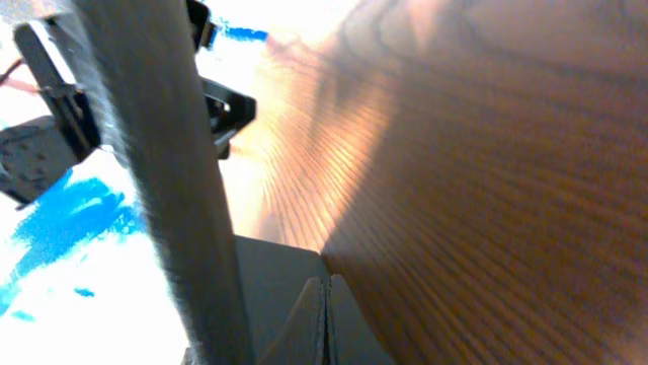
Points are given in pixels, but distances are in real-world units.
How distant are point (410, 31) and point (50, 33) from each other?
0.286 metres

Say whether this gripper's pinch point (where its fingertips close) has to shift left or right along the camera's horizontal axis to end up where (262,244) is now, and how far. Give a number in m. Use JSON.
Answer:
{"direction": "left", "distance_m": 0.047}

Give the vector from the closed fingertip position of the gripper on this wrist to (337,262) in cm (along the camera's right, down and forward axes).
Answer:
(1.4, 3.1, 17.1)

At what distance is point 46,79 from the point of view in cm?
27.6

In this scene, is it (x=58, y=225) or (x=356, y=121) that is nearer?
(x=356, y=121)

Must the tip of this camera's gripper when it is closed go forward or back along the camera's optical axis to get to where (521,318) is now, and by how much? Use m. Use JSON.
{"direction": "forward", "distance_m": 0.036}

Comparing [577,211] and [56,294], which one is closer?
[577,211]

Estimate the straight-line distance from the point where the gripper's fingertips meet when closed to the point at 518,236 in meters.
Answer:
0.097

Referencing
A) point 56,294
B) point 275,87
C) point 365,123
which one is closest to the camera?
point 365,123

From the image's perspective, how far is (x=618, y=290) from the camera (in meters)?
0.107

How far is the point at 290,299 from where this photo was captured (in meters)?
0.220

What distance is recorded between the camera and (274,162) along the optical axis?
49.3 cm

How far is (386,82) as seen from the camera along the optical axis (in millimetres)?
267

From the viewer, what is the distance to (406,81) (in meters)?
0.243

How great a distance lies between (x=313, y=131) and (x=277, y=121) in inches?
6.47

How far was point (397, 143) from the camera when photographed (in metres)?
0.235

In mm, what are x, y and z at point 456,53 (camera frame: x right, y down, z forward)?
(84, -79, 203)

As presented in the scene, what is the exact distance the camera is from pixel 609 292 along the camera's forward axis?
4.29 inches

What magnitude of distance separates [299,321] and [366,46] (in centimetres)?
29.8

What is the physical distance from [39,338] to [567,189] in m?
1.293

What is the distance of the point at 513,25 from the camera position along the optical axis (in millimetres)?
169

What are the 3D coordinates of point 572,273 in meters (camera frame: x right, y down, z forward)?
(0.092, 0.034, 0.119)

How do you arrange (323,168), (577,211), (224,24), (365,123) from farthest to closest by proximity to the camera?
(224,24) > (323,168) > (365,123) > (577,211)

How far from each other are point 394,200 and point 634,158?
12.6cm

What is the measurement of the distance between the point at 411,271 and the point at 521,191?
0.076 m

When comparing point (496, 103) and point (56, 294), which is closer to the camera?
point (496, 103)

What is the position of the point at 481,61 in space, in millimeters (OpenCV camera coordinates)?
(90, -67, 183)
